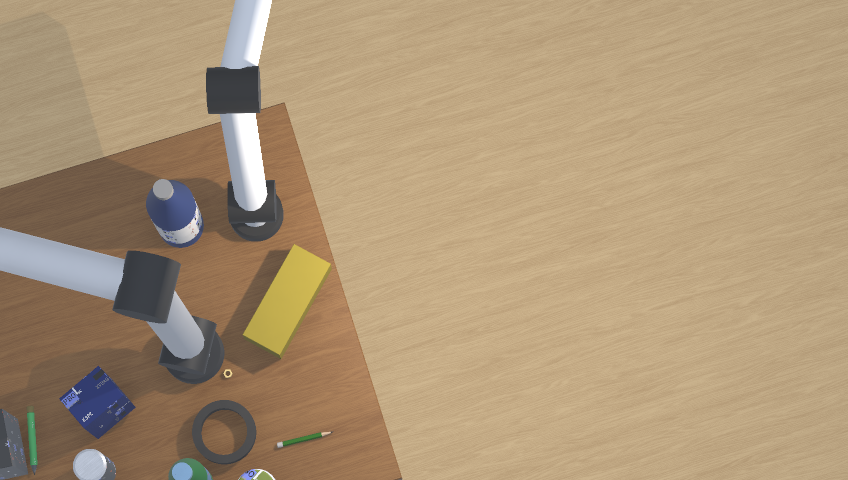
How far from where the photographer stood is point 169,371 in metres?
3.82

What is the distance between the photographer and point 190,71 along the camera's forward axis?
463.8cm

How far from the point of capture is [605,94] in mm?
4636

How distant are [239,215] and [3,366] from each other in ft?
1.55

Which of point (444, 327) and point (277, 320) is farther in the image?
point (444, 327)

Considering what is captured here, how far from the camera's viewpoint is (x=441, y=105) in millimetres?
4630

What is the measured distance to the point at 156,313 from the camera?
3158 mm

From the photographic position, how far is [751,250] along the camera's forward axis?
458.2 cm

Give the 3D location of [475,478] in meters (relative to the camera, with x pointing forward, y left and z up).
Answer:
(4.497, -0.099, -0.458)

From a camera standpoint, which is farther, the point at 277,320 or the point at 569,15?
the point at 569,15

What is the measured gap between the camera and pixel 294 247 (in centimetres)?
383.4

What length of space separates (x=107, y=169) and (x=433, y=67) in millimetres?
943

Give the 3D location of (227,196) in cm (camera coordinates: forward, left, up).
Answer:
(375.1, 31.4, 7.0)

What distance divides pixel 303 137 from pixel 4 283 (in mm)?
914

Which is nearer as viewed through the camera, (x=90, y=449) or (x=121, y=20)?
(x=90, y=449)

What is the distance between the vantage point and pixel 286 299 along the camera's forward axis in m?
3.82

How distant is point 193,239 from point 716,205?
1.21 metres
